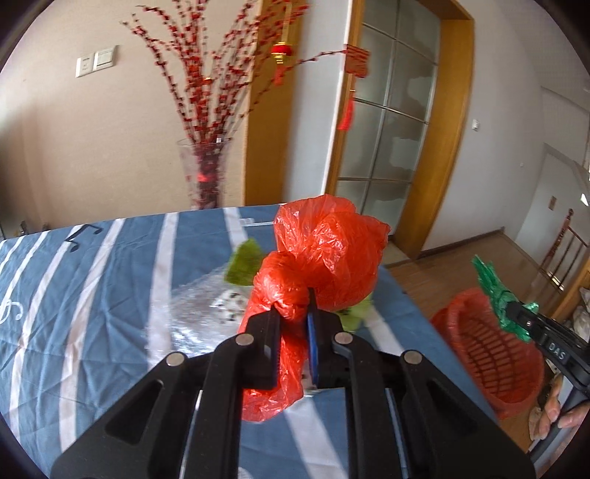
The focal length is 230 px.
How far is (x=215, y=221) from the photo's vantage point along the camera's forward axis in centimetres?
43.0

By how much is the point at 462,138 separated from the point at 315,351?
173.4cm

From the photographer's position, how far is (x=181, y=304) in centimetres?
25.2

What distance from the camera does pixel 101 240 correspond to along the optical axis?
0.326 m

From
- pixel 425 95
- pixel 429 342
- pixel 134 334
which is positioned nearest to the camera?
pixel 134 334

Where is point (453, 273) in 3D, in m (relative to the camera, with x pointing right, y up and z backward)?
(1.394, -0.282, -1.603)

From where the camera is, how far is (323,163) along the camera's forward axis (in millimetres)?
922

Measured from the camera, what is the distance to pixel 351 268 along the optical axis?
0.126 m

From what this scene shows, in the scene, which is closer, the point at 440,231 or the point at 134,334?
the point at 134,334

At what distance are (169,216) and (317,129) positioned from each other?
66.5 centimetres

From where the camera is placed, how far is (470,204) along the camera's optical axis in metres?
1.626

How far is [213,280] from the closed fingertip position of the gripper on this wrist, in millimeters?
193

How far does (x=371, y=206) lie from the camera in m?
1.587

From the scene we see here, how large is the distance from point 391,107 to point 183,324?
1.518 meters

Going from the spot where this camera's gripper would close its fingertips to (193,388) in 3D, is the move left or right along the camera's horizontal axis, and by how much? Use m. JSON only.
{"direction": "left", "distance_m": 0.033}

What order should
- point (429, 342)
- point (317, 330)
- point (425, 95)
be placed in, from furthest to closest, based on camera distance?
point (425, 95)
point (429, 342)
point (317, 330)

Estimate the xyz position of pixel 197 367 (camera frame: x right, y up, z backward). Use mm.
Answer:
(-33, -43, -64)

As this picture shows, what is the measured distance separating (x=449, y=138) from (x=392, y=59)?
2.112ft

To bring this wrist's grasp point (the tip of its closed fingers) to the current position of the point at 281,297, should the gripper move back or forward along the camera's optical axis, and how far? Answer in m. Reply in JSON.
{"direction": "back", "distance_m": 0.033}

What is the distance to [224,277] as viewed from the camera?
27.3 cm

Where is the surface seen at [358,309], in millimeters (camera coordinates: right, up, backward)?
(81, -86, -268)

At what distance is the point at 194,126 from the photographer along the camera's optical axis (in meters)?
0.410

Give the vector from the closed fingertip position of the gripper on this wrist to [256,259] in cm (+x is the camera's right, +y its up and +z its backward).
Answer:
(-4.9, 0.9, -17.4)

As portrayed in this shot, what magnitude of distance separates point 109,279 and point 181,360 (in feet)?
1.027

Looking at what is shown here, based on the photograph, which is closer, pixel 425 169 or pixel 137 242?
pixel 137 242

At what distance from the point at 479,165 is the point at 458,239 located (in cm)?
83.0

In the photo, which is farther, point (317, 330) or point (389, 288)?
point (389, 288)
